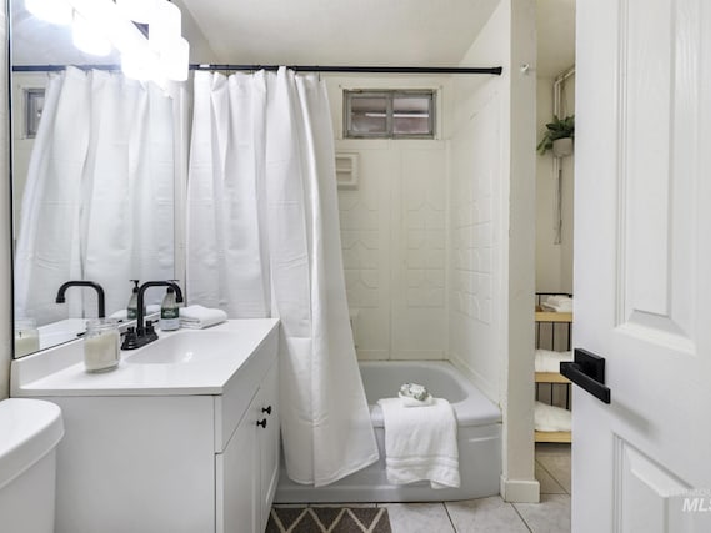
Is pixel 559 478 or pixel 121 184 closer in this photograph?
pixel 121 184

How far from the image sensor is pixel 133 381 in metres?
0.90

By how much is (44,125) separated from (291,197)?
961 mm

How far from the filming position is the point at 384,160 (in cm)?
259

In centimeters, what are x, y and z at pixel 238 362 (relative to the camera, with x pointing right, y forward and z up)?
(-35, 106, -29)

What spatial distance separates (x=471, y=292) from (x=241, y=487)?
1655 mm

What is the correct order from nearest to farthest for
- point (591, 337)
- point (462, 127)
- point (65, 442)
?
point (591, 337), point (65, 442), point (462, 127)

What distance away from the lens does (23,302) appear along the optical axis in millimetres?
889

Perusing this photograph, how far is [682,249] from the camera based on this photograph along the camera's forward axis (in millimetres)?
510

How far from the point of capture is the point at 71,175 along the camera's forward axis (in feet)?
3.57

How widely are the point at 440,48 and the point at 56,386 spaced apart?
2.52 metres

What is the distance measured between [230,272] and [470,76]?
6.10 feet

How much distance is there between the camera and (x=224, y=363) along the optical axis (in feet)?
3.45

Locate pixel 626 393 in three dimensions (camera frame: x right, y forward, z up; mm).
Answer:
(454, 606, -214)

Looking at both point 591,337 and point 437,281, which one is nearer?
point 591,337

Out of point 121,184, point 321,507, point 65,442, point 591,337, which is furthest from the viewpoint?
point 321,507

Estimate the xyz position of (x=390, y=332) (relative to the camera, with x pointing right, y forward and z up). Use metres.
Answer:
(0.26, 2.63, -0.49)

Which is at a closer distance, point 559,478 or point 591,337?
point 591,337

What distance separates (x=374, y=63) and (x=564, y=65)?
130 centimetres

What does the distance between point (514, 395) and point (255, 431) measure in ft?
4.11

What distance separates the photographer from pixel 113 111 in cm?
130

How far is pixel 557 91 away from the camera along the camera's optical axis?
8.63ft

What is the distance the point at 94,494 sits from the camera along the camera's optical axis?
84 cm
